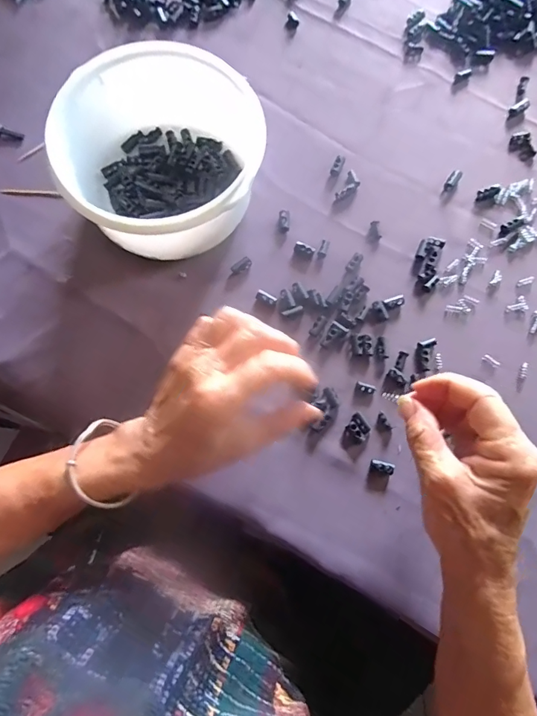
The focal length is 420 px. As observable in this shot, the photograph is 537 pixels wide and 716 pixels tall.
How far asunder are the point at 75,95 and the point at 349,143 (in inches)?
9.48

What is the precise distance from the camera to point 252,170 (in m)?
0.320

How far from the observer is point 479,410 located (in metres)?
0.245

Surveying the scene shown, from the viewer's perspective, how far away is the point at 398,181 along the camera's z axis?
40.5cm

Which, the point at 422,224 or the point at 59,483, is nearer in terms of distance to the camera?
the point at 59,483

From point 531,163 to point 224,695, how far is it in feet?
1.662

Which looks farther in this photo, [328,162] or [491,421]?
[328,162]

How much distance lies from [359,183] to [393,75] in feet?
0.418

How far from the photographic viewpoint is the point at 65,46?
44.6 cm

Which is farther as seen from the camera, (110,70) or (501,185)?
(501,185)

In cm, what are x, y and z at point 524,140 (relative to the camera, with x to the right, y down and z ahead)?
(24.2, -20.4, 41.3)

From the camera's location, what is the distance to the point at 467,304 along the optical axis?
0.376 metres

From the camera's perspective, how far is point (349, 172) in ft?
1.325

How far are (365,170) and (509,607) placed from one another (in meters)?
0.361

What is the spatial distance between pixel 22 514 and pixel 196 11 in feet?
1.599

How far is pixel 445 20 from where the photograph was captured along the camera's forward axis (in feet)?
1.443

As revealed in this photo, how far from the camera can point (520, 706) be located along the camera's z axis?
0.768 feet

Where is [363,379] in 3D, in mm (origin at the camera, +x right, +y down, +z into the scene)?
(80, 18, 357)

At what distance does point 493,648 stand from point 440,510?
3.19 inches

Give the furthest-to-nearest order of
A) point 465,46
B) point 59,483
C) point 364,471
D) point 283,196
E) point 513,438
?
point 465,46, point 283,196, point 364,471, point 59,483, point 513,438

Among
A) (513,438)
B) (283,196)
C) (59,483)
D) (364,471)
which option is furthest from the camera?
(283,196)

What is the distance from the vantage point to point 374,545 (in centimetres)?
32.8

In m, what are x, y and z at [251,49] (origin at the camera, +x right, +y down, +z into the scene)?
(-0.018, -0.308, 0.434)
